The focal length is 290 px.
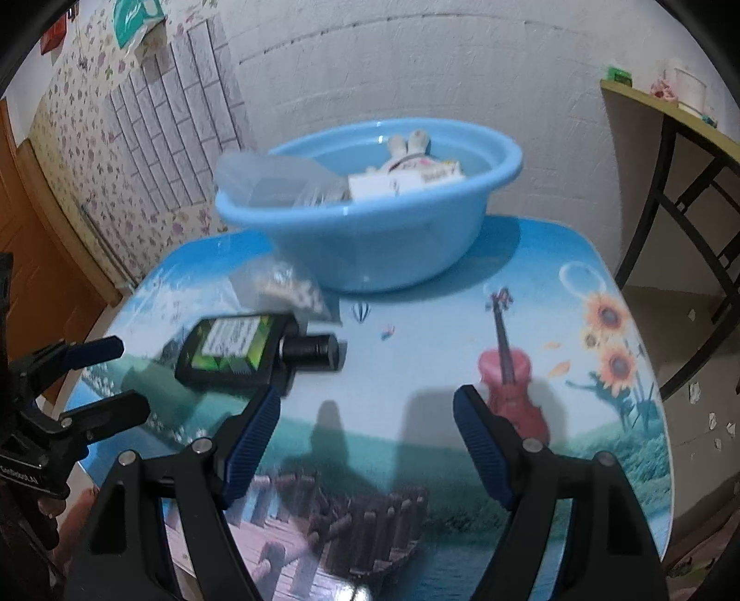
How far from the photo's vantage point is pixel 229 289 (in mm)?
265

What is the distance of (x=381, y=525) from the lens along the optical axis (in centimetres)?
11.0

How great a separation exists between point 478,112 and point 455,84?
0.083m

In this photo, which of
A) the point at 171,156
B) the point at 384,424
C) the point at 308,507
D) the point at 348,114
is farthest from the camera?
the point at 171,156

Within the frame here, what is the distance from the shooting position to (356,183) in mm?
154

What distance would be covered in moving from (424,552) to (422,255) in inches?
6.76

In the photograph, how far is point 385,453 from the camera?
5.39 inches

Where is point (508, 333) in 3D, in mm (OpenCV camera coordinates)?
(96, 15, 175)

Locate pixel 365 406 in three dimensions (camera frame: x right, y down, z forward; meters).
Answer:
(-0.001, 0.055, 0.159)

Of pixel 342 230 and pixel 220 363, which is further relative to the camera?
pixel 220 363

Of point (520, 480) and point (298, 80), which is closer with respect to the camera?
point (520, 480)

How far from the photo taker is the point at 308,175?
208mm

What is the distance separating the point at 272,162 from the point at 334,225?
119mm

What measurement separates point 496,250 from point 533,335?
0.098 m

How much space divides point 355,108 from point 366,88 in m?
0.060

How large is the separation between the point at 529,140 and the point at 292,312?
2.216 feet

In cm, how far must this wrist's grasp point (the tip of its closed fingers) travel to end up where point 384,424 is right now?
3.4

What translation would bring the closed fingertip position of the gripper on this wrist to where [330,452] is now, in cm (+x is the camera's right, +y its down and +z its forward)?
(-2.1, 4.1, 1.3)

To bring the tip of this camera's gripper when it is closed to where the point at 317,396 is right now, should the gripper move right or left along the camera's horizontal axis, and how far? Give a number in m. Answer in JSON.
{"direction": "left", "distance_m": 0.031}

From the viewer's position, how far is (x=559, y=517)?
9.0cm

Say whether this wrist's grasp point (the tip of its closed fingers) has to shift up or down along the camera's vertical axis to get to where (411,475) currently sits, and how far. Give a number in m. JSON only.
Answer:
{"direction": "down", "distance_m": 0.047}

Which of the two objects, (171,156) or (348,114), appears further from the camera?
(171,156)

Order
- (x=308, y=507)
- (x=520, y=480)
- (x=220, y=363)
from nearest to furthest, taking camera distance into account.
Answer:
(x=520, y=480), (x=308, y=507), (x=220, y=363)

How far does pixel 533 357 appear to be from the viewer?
15.9 centimetres

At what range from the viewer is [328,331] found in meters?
0.203

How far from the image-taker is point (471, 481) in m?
0.118

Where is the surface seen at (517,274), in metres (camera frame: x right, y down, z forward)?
(0.124, -0.030, 0.210)
